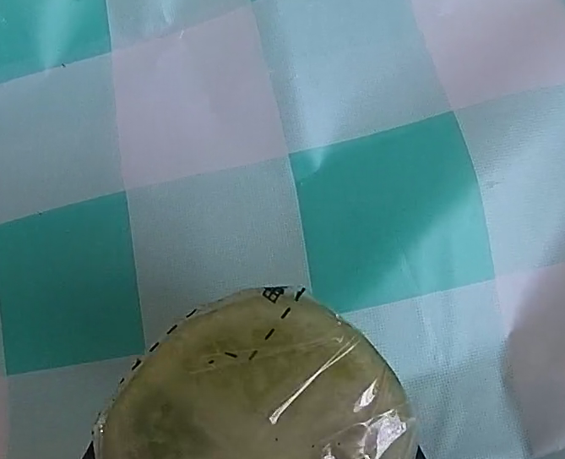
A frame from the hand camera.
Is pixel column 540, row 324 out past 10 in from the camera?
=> nope
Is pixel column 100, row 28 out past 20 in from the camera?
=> nope
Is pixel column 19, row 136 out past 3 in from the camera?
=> yep
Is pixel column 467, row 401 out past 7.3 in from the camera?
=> nope
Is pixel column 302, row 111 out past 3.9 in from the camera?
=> yep
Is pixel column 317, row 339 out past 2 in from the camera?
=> yep
